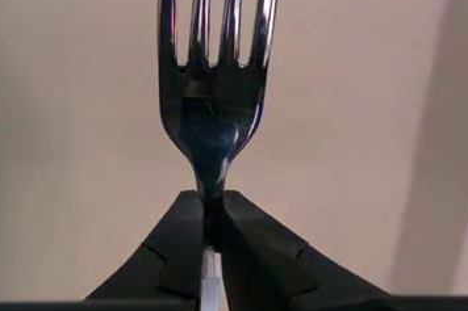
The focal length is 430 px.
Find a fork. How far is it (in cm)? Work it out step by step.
Location: (210, 92)
Edges: (159, 74), (266, 80)
Span in the image = √((266 − 159)² + (80 − 74)²) = 107 px
Physical span ≈ 2.4 cm
Distance from the camera = focal length × physical span / span in the image = 430 × 2.4 / 107 = 9.6 cm
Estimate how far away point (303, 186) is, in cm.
16.0
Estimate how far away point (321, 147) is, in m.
0.156
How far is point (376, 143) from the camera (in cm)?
15.4
